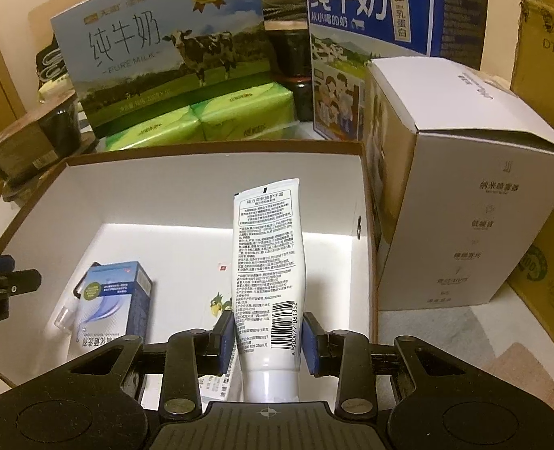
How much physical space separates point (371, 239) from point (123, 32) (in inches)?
14.66

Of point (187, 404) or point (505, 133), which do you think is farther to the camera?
point (505, 133)

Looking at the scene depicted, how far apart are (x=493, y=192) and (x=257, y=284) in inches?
5.98

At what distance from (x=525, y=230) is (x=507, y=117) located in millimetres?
92

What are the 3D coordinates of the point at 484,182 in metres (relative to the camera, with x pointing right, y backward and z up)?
(0.123, -0.147, 0.027)

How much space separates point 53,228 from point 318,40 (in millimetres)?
417

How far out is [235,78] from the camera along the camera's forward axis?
397 mm

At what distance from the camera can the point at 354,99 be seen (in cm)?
35.5

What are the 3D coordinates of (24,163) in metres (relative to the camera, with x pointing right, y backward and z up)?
(-0.388, -0.342, 0.105)

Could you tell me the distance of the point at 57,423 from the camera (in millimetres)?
38

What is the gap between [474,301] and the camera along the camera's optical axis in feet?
0.796

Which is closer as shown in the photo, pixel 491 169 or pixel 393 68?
pixel 491 169

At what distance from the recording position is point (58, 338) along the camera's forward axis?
0.256m

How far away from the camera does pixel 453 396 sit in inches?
2.07

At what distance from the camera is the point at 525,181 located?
14.1 centimetres

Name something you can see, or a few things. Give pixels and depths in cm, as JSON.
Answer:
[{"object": "white plastic tube", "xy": [265, 258], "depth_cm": 14.8}]

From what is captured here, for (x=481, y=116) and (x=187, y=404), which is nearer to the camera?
(x=187, y=404)

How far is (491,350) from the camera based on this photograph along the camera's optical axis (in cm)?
21.3
